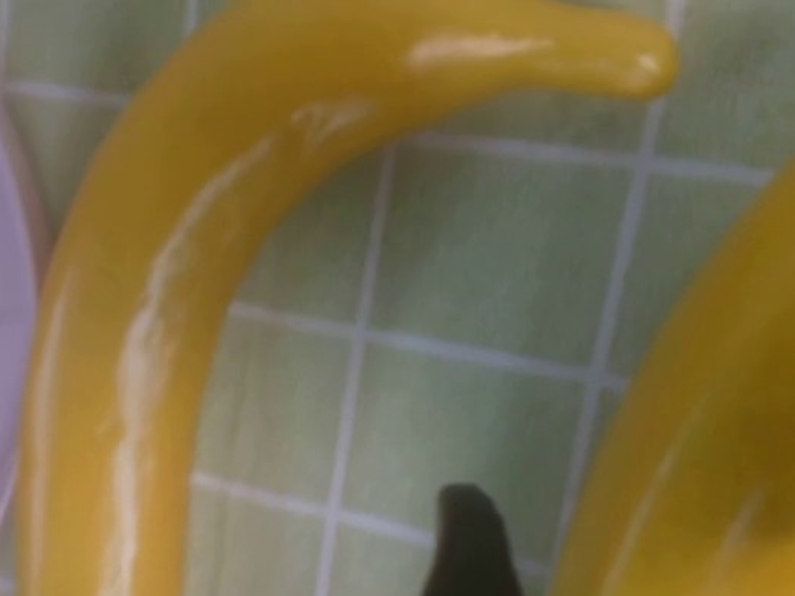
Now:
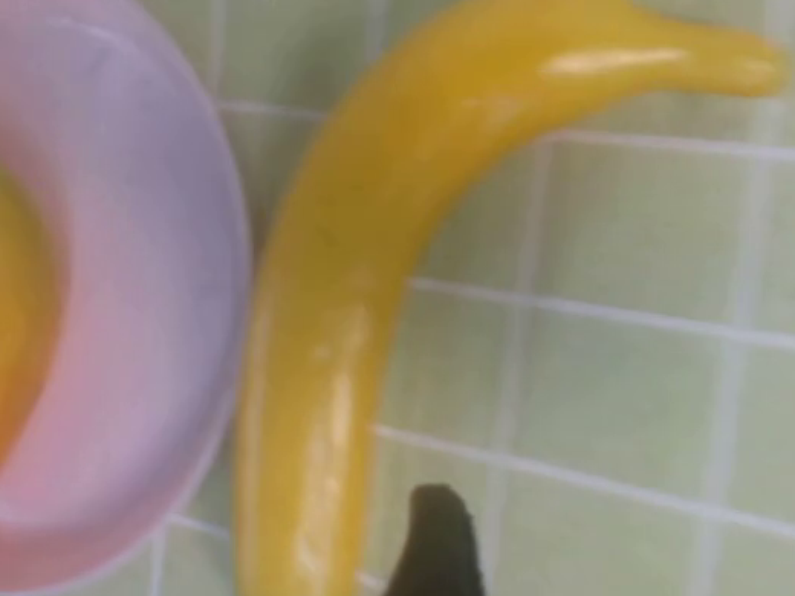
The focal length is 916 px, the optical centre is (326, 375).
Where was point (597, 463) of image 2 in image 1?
hidden
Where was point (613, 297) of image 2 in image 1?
[461, 332]
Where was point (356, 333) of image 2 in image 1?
[162, 377]
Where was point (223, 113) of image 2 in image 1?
[10, 95]
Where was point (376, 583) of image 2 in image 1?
out of view
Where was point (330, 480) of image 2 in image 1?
[137, 548]
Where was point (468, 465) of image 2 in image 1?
[303, 520]
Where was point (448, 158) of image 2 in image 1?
[261, 170]
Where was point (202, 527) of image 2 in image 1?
[8, 583]
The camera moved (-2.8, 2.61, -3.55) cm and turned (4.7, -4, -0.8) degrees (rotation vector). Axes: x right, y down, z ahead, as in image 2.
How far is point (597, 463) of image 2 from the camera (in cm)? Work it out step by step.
Match in image 1: hidden, so can't triangulate
Depth by eye ≈ 22.6 cm
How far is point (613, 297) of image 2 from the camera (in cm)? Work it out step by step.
Match in image 1: (461, 332)
Lens distortion: small
Corrected for the turn = (461, 332) rotated by (-4.7, 4, 0.8) degrees = (527, 410)
Shift in y = 410 - 297 = 113 px
Pixels from centre = 410 - 375 = 35 px
Depth = (focal length · move down - pixels from centre · move ahead) / shift = (916 · 2.61 - 35 · (-3.55)) / 113 = (2390.76 - (-124.25)) / 113 = 2515.01 / 113 = 22.3 cm
